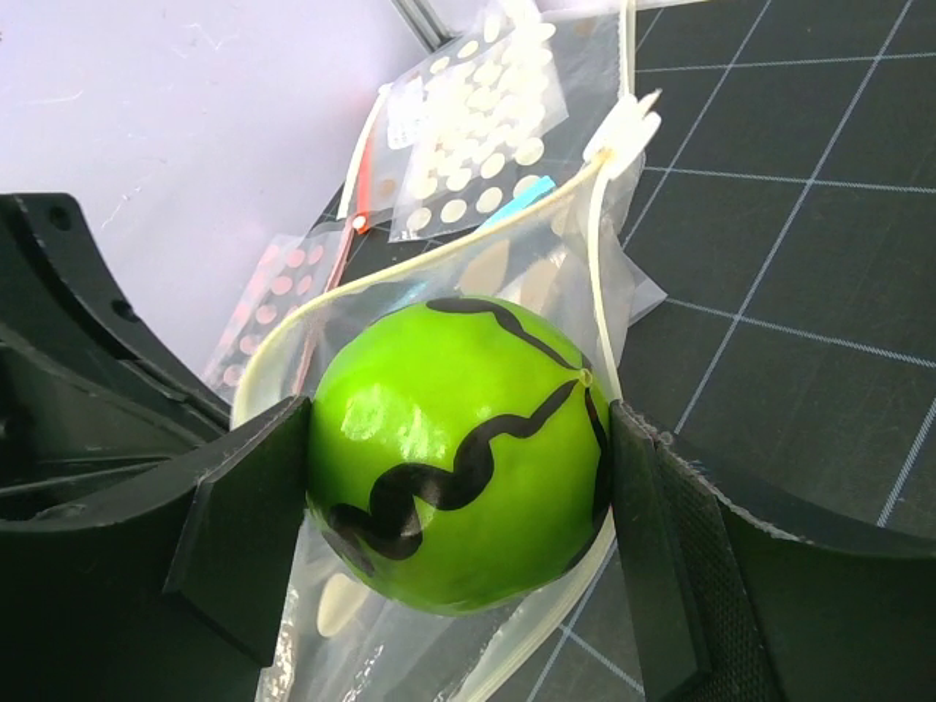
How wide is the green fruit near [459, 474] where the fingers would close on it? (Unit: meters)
0.069 m
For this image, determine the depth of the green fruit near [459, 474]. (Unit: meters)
0.116 m
